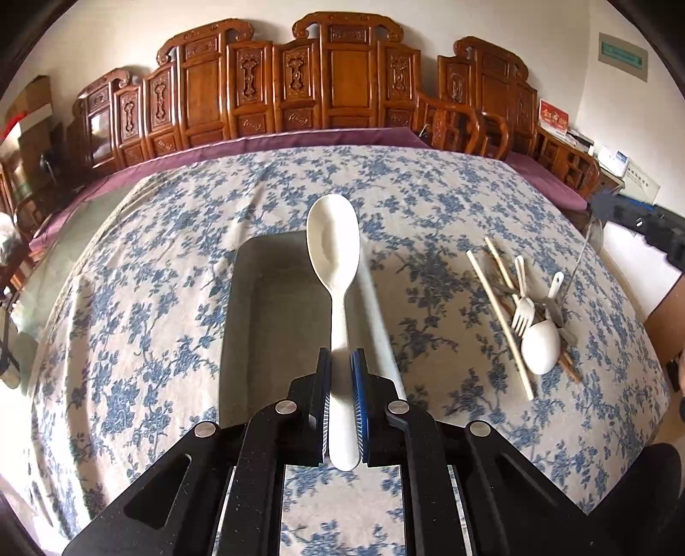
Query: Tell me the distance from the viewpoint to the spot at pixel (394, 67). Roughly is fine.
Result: 89 cm
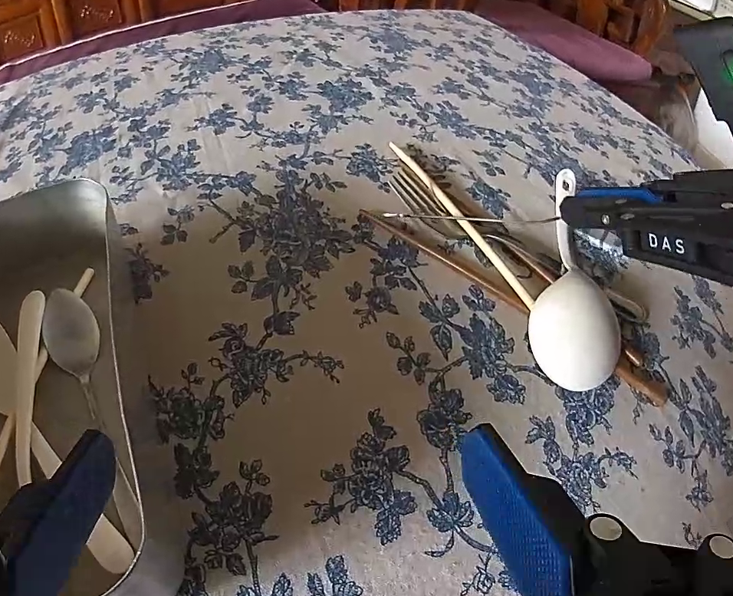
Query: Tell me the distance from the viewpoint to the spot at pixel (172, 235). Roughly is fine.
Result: 26 cm
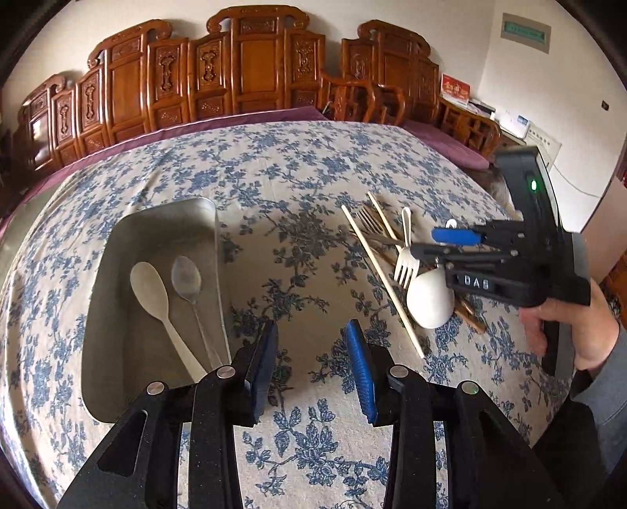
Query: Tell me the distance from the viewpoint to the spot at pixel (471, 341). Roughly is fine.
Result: 20 cm
